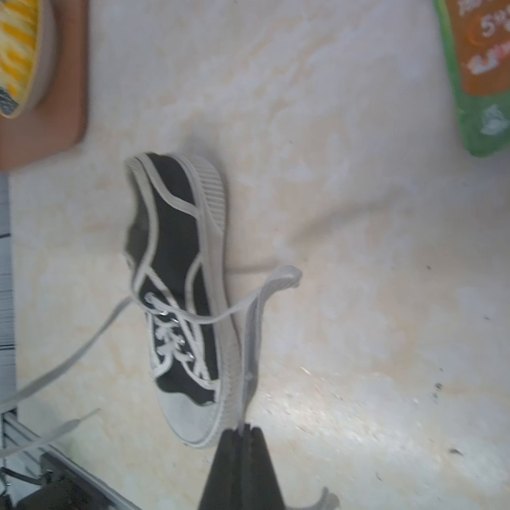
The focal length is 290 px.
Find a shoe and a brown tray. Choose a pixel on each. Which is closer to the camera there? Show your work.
Shoe: at (175, 247), depth ≈ 22.0 cm
Brown tray: at (30, 137), depth ≈ 47.9 cm
Depths: 22.0 < 47.9
Closer: shoe
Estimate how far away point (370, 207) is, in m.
0.194
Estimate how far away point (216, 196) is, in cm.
24.6
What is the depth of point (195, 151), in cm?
28.3
